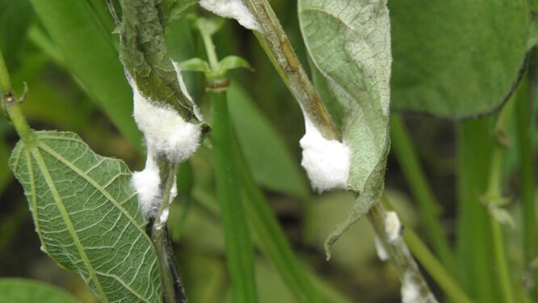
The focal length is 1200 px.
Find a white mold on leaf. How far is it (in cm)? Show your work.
Location: (324, 159)
Endpoints: (303, 112), (338, 188)
Apparent span = sqrt((338 - 303)^2 + (188 - 112)^2) = 84 px
Real span ≈ 2.0 cm
Distance from the camera = focal length * real span / apparent span = 1200 * 2.0 / 84 = 28.6 cm
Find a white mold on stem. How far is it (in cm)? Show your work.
Location: (165, 129)
Endpoints: (132, 90), (191, 154)
Apparent span = sqrt((191 - 132)^2 + (154 - 90)^2) = 87 px
Real span ≈ 2.1 cm
Distance from the camera = focal length * real span / apparent span = 1200 * 2.1 / 87 = 29.0 cm
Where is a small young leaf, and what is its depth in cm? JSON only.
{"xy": [234, 63], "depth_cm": 31.0}
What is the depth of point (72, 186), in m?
0.29
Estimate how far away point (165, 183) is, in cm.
29.0
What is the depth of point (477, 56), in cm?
33.7
